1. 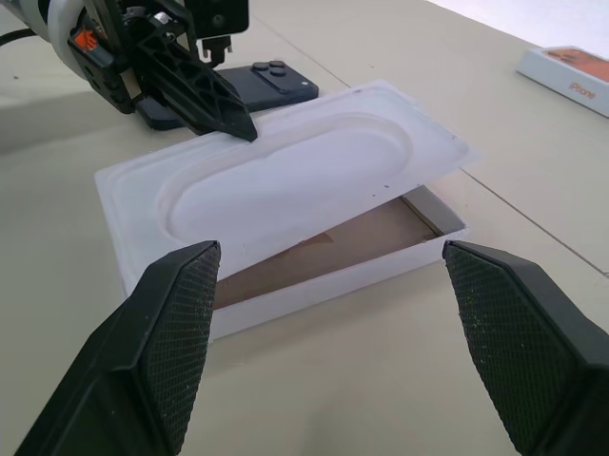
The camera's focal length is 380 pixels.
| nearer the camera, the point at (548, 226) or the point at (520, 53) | the point at (548, 226) |
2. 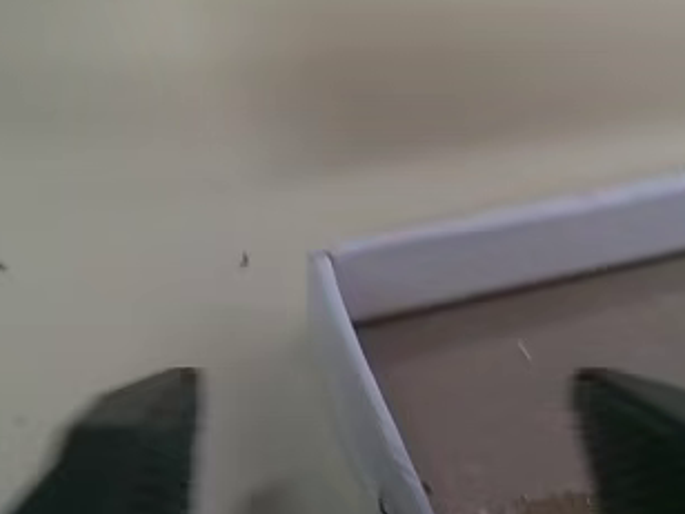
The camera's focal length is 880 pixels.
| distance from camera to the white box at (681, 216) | 142mm |
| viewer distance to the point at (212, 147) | 148mm |
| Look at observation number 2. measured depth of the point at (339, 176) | 147mm |
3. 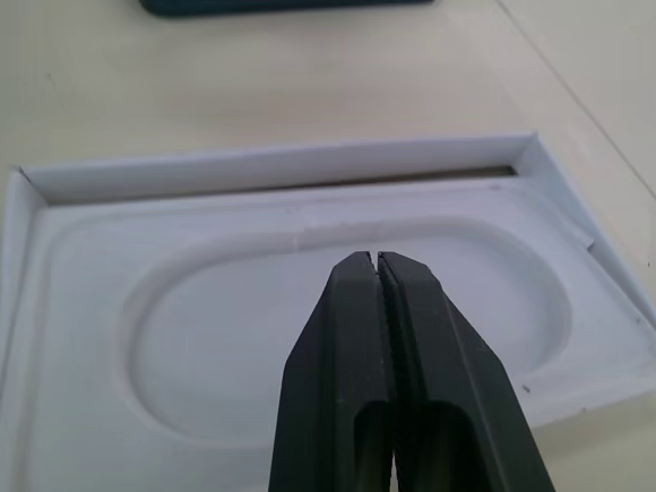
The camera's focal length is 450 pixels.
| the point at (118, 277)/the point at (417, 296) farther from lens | the point at (118, 277) |
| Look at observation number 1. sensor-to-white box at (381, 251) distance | 217mm |
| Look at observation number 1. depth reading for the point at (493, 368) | 77mm |
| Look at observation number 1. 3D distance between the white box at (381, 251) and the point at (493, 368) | 141mm |
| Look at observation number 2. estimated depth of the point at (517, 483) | 118mm |
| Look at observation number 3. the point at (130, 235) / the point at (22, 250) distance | 25mm |
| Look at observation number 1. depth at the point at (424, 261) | 220mm |
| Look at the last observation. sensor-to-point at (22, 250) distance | 111mm |
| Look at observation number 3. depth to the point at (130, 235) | 118mm |
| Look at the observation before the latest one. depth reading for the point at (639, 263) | 147mm |
